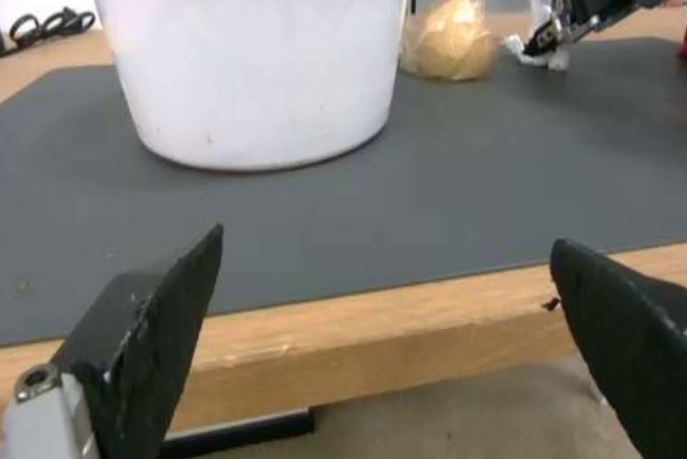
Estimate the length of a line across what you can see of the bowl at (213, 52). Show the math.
Real span ≈ 17.3 cm
Edges: (110, 47), (397, 61)
Span in pixels = sqrt((397 - 110)^2 + (61 - 47)^2) = 287 px
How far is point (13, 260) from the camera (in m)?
0.193
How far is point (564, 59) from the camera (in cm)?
43.9
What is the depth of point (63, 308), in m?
0.169
